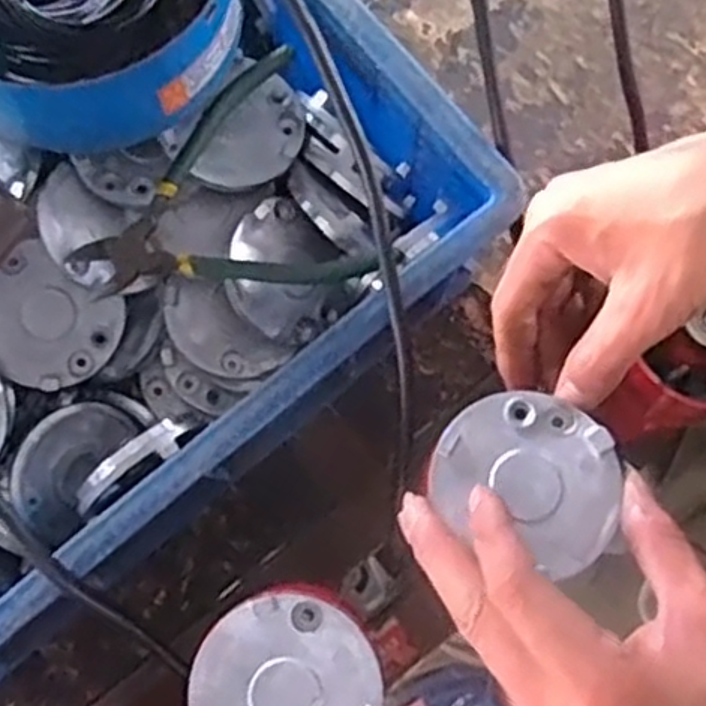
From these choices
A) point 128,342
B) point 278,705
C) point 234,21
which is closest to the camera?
point 278,705

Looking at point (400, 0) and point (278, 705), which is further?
point (400, 0)

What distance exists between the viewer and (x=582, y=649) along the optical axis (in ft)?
1.03

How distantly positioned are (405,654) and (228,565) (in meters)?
0.11

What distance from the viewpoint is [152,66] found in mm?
391

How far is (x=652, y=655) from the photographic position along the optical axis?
0.32 metres

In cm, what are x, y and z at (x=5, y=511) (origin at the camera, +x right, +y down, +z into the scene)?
(-13.9, 6.4, 37.5)

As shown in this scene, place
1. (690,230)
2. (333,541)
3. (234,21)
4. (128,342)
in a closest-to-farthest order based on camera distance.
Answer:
(690,230) < (234,21) < (128,342) < (333,541)

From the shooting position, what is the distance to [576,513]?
0.37 meters

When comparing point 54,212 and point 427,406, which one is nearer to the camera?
point 54,212

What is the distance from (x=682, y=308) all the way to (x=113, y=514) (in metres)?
0.25

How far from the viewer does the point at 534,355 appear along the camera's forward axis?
0.41 metres

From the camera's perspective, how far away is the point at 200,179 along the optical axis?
45.4cm

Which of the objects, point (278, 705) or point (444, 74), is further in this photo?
point (444, 74)

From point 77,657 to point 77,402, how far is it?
159 millimetres

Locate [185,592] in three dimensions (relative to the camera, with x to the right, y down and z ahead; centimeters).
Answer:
(-9.7, 13.8, 54.3)

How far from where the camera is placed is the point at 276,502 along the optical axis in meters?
0.56

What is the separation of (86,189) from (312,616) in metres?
0.23

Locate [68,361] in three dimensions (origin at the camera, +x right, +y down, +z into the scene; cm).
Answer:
(-14.5, 0.4, 47.2)

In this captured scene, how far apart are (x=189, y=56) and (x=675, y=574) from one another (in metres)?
0.28

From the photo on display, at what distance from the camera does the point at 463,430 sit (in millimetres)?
379

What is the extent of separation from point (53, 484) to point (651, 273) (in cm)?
31.0

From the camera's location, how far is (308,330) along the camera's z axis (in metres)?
0.47
